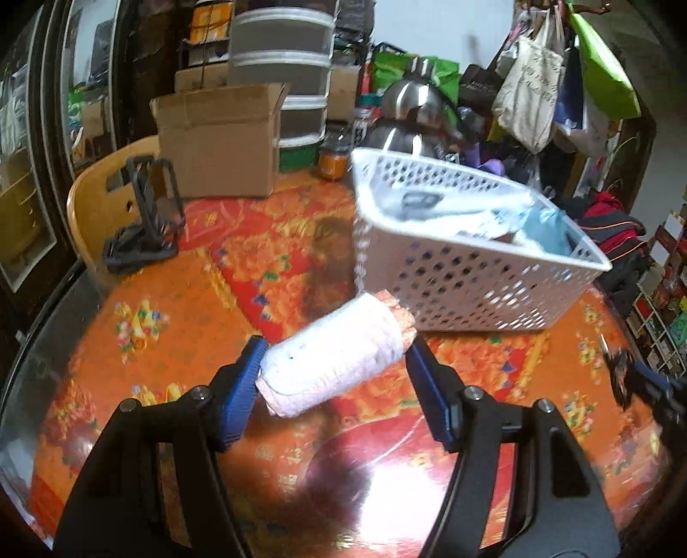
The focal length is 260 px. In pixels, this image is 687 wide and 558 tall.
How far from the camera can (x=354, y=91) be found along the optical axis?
81.4 centimetres

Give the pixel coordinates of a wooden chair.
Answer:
(99, 189)

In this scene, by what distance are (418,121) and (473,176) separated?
0.14 meters

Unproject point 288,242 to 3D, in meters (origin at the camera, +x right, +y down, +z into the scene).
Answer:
(-0.064, -0.040, 0.353)

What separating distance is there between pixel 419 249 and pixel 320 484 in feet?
0.59

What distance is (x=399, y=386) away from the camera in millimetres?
209

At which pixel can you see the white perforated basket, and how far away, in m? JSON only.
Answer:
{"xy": [468, 296], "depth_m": 0.202}

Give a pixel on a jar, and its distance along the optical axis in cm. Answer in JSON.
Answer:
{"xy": [333, 161], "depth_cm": 50.3}

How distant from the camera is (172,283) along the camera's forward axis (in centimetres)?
27.0

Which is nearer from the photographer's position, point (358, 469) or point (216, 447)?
point (216, 447)

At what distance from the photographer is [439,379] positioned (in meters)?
0.08

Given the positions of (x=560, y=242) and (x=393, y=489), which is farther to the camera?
(x=560, y=242)

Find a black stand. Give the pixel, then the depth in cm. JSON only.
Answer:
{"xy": [146, 215], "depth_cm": 24.9}

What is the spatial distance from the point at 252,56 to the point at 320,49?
143 mm

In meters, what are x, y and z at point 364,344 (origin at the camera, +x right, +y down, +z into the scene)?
(0.012, 0.030, 0.105)

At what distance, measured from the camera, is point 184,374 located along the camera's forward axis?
0.19m

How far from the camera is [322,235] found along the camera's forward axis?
0.37 m

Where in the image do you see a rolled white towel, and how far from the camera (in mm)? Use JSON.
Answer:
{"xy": [335, 352], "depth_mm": 105}

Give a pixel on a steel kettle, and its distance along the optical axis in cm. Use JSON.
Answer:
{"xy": [412, 112], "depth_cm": 37.1}

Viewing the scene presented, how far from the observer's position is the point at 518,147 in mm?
772

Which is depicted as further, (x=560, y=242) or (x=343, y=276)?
(x=343, y=276)

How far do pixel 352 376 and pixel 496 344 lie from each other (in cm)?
22.8

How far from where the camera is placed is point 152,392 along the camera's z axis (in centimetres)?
17.0
